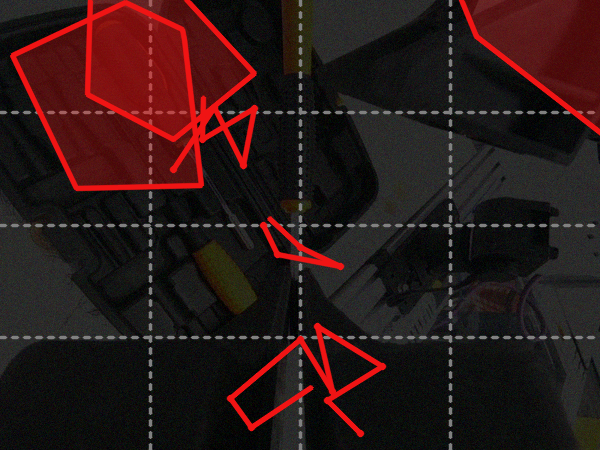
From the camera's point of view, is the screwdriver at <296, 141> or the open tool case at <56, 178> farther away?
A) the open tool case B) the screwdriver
A
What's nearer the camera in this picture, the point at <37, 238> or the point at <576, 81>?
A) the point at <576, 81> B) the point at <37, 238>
A
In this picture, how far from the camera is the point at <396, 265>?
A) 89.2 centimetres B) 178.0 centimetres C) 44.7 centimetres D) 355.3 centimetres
C
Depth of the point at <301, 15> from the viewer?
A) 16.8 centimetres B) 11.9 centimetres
B
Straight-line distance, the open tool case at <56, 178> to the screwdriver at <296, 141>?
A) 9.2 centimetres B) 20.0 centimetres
B
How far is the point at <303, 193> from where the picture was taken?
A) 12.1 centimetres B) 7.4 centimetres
A
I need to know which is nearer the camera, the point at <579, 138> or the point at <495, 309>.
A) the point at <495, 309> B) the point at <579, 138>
B
